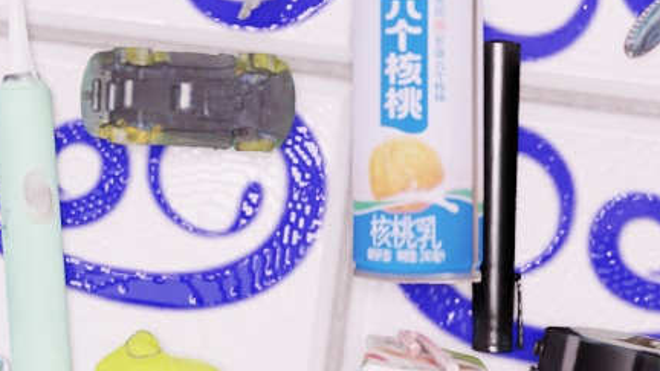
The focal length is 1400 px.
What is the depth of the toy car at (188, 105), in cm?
59.7
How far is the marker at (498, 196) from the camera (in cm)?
59.1
